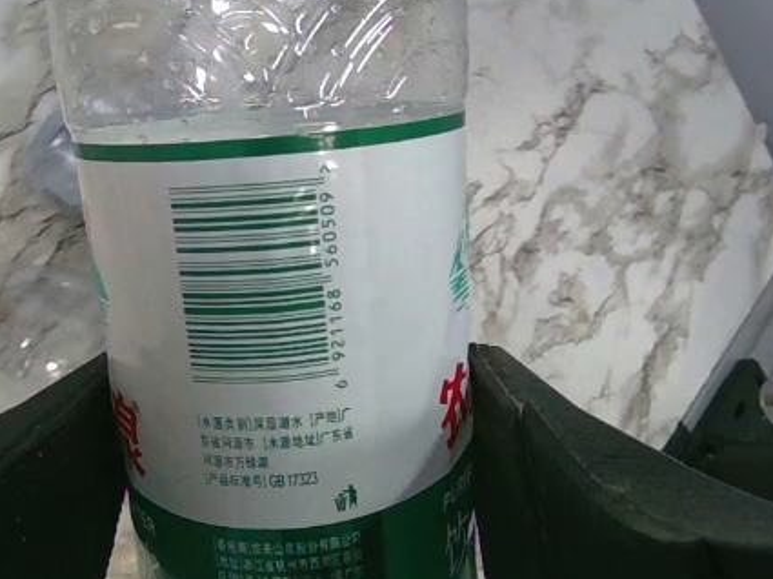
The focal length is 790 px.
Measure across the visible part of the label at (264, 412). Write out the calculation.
True size ≈ 5.3 cm
Opposite edges: (119, 422), (467, 400)
Size in pixels = √((467 - 119)² + (422 - 400)²) = 349 px
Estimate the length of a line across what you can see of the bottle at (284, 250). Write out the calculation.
True size ≈ 5.4 cm
Opposite edges: (95, 256), (465, 245)
Size in pixels = √((465 - 95)² + (256 - 245)²) = 370 px
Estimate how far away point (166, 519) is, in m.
0.12
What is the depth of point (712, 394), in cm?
53.0
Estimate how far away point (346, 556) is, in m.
0.11
